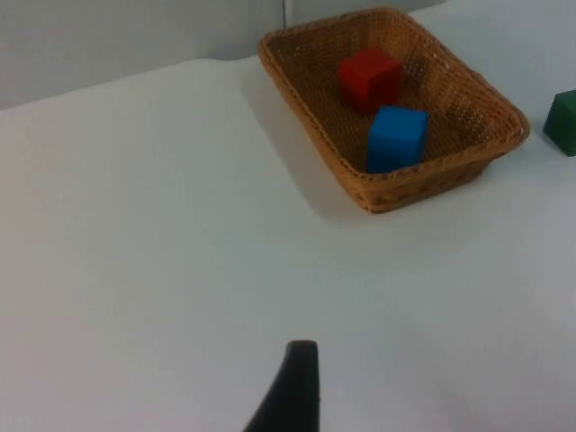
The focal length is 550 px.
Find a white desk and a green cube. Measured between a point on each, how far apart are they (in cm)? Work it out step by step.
White desk: at (161, 233), depth ≈ 54.4 cm
Green cube: at (562, 122), depth ≈ 58.9 cm
Gap across the image ≈ 43.0 cm
Depth gap = 58.9 − 54.4 = 4.5 cm
Total distance = √(gap across the image² + depth gap²) = √(43.0² + 4.5²) = 43.2 cm
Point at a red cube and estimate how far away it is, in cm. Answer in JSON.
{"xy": [370, 78], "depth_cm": 60.2}
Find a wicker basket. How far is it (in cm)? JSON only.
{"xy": [468, 157], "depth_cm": 50.4}
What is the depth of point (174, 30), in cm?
71.5
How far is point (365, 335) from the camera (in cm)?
45.8
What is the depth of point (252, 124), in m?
0.66
